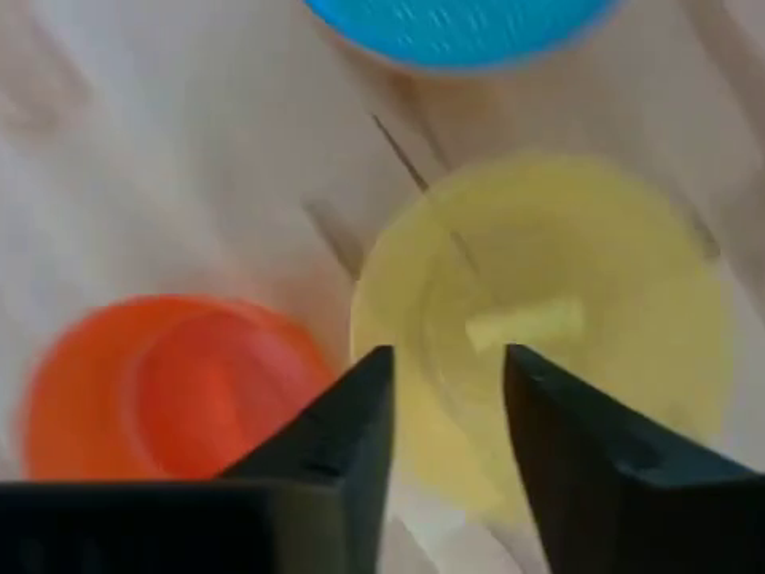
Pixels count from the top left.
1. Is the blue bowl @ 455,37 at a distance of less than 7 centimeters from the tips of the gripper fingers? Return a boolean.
False
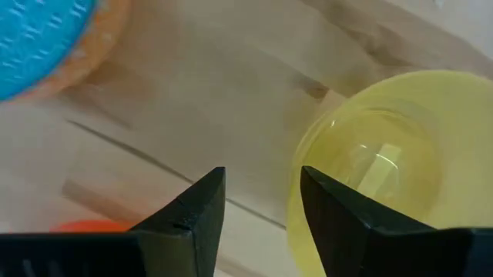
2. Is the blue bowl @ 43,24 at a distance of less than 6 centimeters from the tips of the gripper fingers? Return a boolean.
False
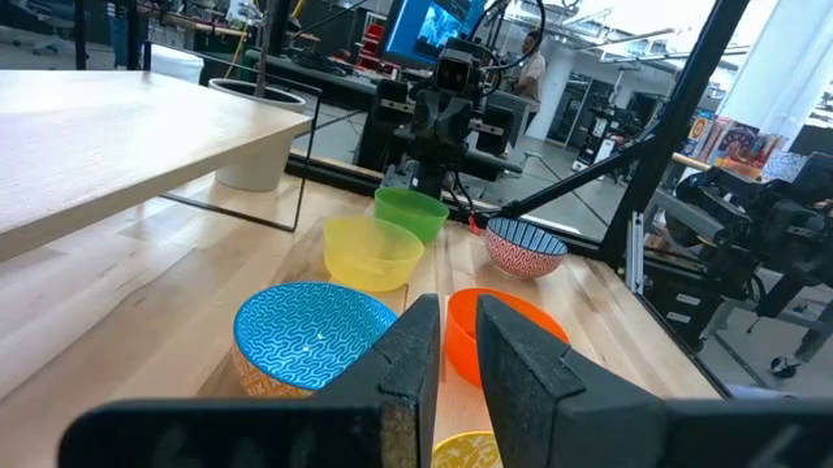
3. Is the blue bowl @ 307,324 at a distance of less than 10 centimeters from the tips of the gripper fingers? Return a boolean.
False
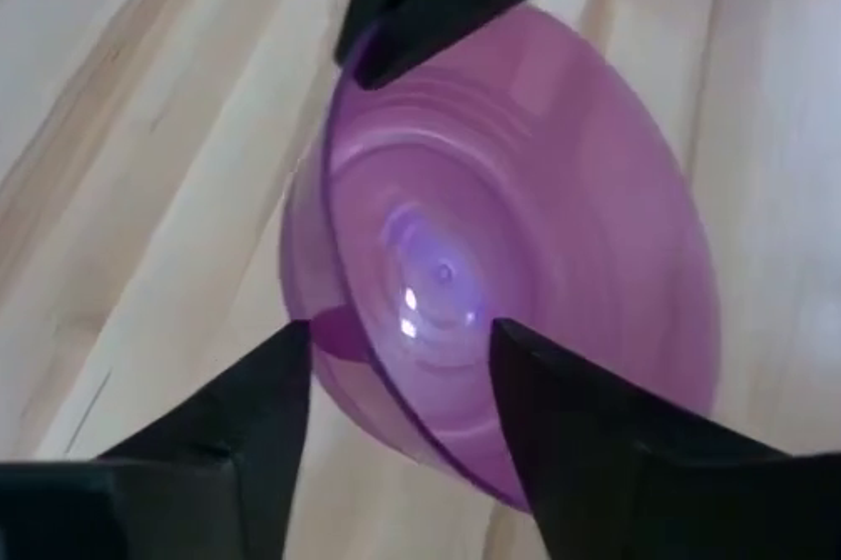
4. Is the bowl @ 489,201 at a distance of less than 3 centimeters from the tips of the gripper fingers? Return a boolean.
False
